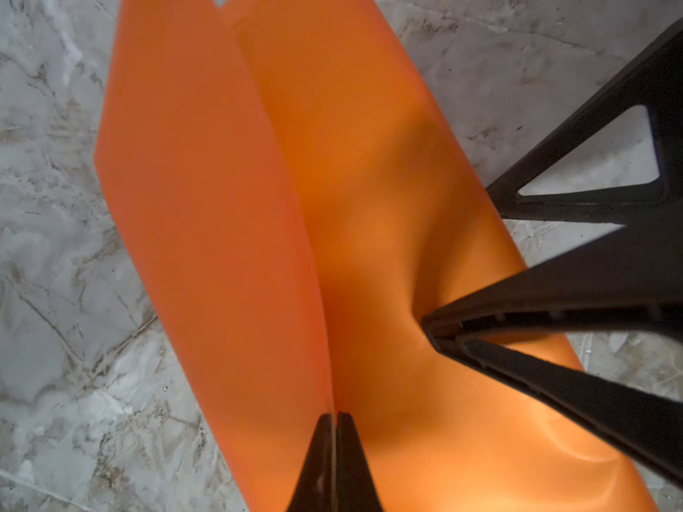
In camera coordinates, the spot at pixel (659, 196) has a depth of 4.1 inches.
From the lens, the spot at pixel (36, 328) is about 8.6 inches away.
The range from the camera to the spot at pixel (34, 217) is 8.5 inches.
